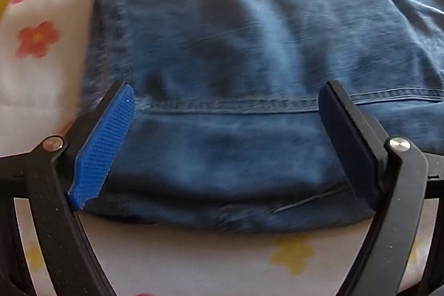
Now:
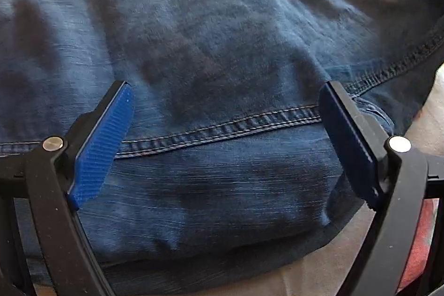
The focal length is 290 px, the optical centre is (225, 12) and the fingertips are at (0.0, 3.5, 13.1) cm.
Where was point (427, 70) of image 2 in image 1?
out of view
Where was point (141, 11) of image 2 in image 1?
[312, 7]
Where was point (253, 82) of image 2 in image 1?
[398, 66]
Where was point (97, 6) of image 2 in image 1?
out of view
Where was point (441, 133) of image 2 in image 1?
out of view
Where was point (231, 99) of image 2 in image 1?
[387, 74]
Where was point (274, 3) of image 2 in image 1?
[401, 16]
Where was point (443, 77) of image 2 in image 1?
out of view
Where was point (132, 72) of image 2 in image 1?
[315, 49]
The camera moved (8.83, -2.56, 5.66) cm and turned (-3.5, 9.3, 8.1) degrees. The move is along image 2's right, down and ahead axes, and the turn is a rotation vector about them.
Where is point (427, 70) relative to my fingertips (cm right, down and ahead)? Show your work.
Match in image 1: out of view, so can't triangulate
Estimated depth ≈ 20.4 cm
Right of the camera ≈ 17.5 cm
Down from the camera ≈ 5.1 cm
From the fingertips = (right, down, depth) - fingertips = (17.5, 5.1, 20.4) - (0.0, 3.5, 13.1) = (17.5, 1.6, 7.3) cm
Between the fingers? no
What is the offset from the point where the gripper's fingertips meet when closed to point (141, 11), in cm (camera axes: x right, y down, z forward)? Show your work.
Match in image 1: (312, 7)
Lens distortion: small
With the camera's turn undone = (312, 7) rotated by (3.5, -9.3, -8.1) degrees = (260, -19)
Disparity in x = 260 - 141 = 119 px
Pixels from centre = 260 - 225 = 35 px
Depth = (focal length · move right - pixels from centre · move ahead) / disparity = (290 · 8.83 - 35 · 5.66) / 119 = (2560.7 - 198.1) / 119 = 2362.6 / 119 = 19.9 cm
Right of the camera ≈ -5.9 cm
Down from the camera ≈ -0.1 cm
From the fingertips = (right, down, depth) - fingertips = (-5.9, -0.1, 19.9) - (0.0, 3.5, 13.1) = (-5.9, -3.6, 6.8) cm
Between the fingers? no
